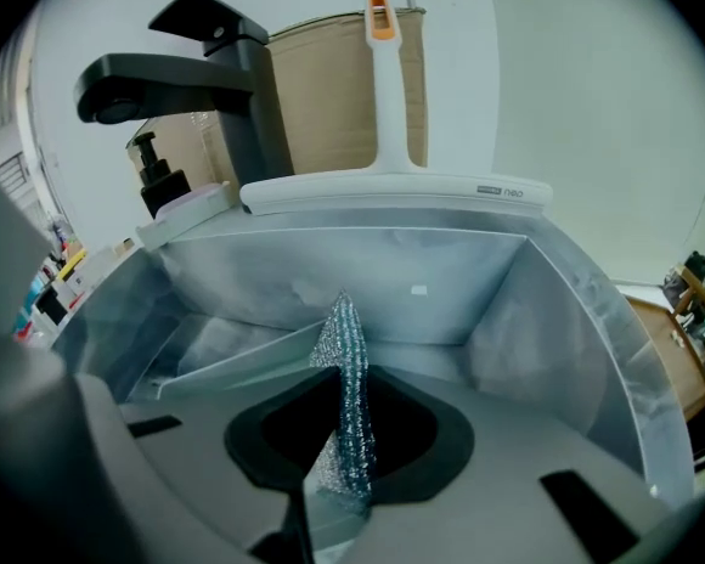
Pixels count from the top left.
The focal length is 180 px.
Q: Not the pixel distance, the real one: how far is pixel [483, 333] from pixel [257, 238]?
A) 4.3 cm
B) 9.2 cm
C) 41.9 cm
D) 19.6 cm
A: D) 19.6 cm
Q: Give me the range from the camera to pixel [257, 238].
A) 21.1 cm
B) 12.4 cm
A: B) 12.4 cm
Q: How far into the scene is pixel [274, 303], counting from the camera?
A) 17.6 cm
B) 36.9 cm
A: A) 17.6 cm
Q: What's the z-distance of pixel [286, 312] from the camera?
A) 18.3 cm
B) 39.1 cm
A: A) 18.3 cm
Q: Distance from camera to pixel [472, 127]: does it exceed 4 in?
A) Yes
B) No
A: A) Yes
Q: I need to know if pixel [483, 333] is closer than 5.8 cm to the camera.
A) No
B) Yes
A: A) No
